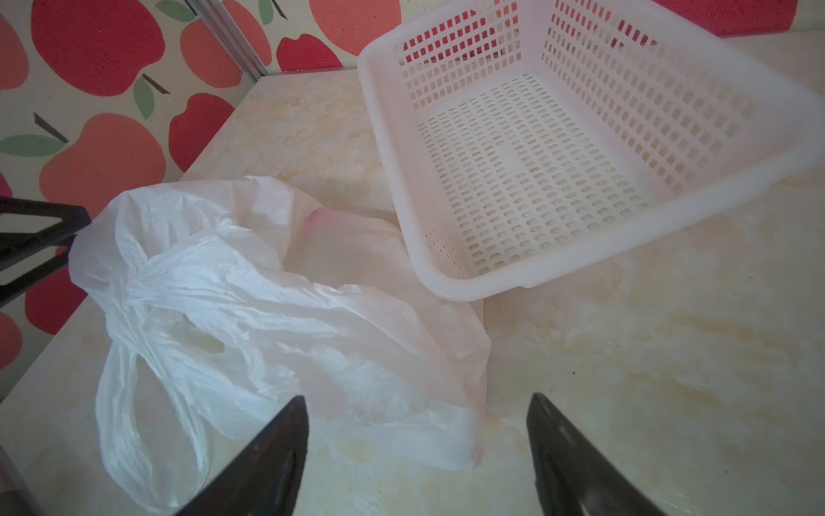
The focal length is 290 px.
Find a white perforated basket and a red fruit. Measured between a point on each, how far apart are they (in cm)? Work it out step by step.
White perforated basket: at (574, 126), depth ≈ 34.2 cm
Red fruit: at (193, 127), depth ≈ 63.2 cm
Gap in the image plane ≈ 68.3 cm
Depth gap = 63.2 − 34.2 = 29.0 cm
Straight-line distance = √(gap in the image plane² + depth gap²) = √(68.3² + 29.0²) = 74.2 cm
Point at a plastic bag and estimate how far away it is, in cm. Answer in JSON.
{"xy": [230, 262], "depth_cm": 18.8}
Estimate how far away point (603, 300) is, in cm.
25.2
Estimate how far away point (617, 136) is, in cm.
30.5
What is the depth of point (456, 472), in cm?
22.6
